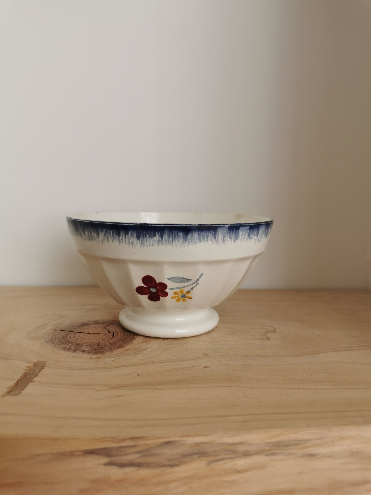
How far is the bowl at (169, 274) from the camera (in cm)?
29.9
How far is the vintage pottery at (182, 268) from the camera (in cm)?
29.9
